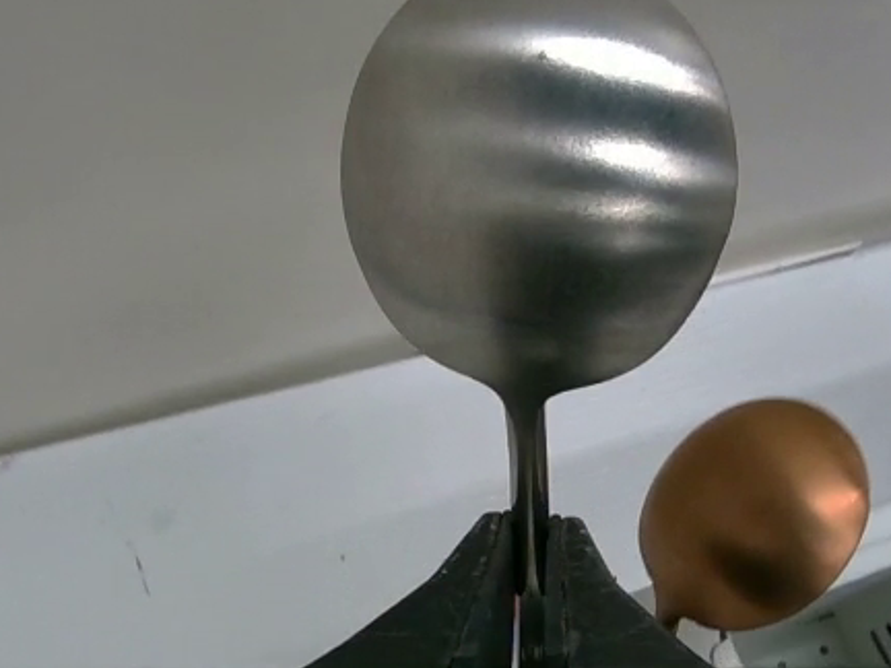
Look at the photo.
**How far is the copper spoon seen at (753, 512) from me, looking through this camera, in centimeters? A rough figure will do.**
Approximately 16 cm.

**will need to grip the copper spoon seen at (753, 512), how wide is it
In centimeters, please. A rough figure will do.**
It's about 5 cm across.

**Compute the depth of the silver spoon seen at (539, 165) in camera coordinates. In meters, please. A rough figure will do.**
Estimated at 0.11 m.

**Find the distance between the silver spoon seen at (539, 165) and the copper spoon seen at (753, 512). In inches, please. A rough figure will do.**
Around 3 in.

